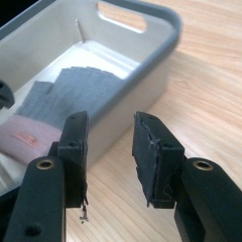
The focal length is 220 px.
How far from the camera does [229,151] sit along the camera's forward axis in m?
0.235

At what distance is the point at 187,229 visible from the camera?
69mm

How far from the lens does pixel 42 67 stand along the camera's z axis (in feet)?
1.079

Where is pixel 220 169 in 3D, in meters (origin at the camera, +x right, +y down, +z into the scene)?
(0.031, 0.015, 0.074)

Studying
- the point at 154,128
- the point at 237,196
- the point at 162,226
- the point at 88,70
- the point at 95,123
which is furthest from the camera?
the point at 88,70

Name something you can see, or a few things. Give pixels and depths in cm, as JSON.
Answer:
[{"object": "bin", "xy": [148, 66], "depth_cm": 19.4}]

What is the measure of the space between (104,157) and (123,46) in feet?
0.522

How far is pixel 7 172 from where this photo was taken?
0.241 metres

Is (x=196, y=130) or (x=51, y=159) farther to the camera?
(x=196, y=130)

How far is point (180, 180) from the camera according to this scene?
79 mm

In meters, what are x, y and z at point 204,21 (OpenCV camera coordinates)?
(0.122, -0.148, 0.346)

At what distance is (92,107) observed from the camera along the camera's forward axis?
0.245 m

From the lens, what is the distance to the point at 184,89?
0.283 metres

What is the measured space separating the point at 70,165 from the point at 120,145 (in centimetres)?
17.7

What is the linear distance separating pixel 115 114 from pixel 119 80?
0.079 m

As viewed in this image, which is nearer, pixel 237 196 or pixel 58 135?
pixel 237 196

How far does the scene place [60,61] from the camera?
0.337m

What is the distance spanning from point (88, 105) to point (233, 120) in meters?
0.157
